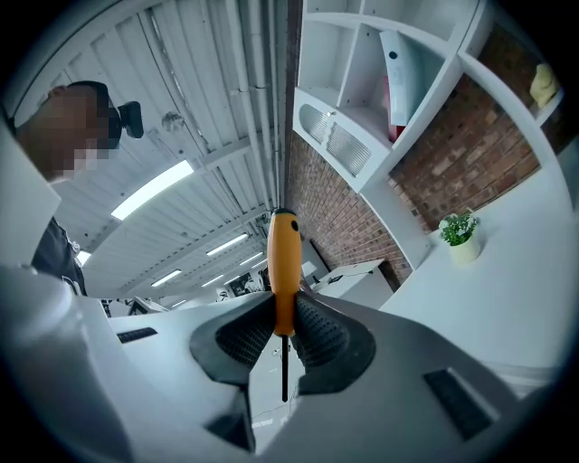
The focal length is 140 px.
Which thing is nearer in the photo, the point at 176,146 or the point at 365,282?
the point at 365,282

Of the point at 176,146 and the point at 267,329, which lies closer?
the point at 267,329

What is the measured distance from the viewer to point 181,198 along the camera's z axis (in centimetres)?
189.3

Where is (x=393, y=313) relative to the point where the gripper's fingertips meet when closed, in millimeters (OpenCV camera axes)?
(423, 282, 290)

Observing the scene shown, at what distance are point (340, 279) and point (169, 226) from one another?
3036 millimetres

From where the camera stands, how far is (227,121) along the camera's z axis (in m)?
1.373

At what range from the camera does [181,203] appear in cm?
197.1

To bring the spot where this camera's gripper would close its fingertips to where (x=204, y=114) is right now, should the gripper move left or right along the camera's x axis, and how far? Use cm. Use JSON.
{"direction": "left", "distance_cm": 90.0}

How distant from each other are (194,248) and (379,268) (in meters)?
3.779

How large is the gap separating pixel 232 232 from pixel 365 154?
3.675 m

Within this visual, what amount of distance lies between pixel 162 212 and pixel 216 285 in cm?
347.3

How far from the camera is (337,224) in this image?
1.591m

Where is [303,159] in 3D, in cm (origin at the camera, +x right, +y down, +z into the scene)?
(21.4, -81.5, 154.1)

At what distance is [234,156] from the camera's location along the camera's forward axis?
1674 millimetres

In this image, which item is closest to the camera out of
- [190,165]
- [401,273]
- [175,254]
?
[401,273]

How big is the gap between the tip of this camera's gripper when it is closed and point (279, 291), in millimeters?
7

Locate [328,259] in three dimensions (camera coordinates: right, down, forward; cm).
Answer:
(77.7, 57.8, 236.7)

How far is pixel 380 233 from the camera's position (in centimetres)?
103.2

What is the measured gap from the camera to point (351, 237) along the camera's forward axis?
1453 mm

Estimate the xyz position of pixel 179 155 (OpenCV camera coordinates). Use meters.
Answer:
(-1.320, -0.886, 1.332)

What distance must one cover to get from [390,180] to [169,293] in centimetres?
613.0

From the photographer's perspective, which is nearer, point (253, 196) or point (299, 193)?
point (299, 193)

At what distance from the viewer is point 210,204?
2451mm

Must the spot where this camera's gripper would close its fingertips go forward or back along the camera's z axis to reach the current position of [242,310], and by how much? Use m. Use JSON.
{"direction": "back", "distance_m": 0.034}

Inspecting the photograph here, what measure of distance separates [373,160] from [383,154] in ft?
0.186

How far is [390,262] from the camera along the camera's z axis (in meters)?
1.051

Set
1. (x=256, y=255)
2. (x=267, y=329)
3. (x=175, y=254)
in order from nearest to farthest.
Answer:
(x=267, y=329), (x=175, y=254), (x=256, y=255)
